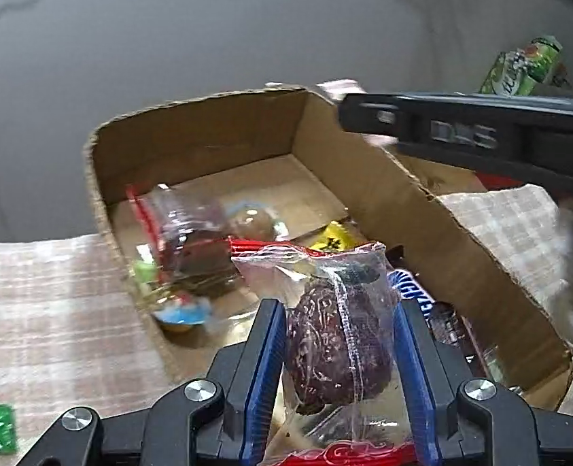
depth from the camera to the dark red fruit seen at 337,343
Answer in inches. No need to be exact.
4 in
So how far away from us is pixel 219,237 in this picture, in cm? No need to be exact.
21 cm
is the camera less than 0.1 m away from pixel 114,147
No
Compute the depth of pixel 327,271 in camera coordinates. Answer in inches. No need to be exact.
4 in
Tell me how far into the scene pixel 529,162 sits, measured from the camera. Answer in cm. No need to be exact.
8 cm
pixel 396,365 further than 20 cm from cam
No
